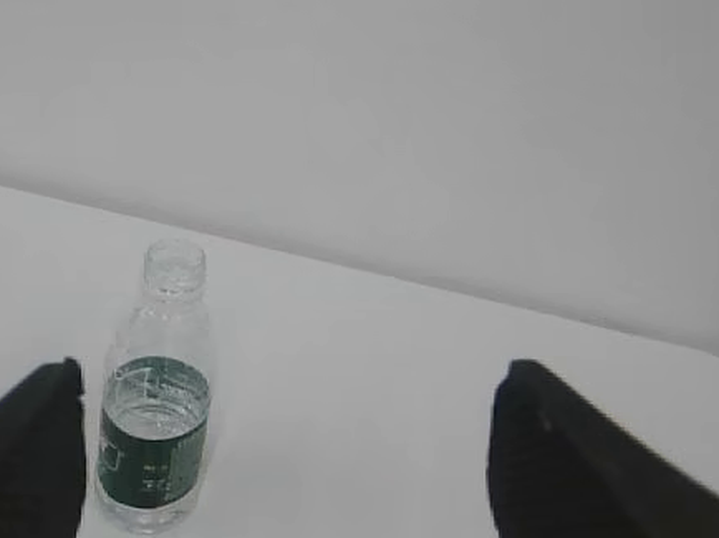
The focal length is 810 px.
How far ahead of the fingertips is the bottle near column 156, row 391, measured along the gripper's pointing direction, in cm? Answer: 23.7 centimeters
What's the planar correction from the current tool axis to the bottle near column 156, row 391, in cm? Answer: left 6.0 centimeters, down 17.4 centimeters
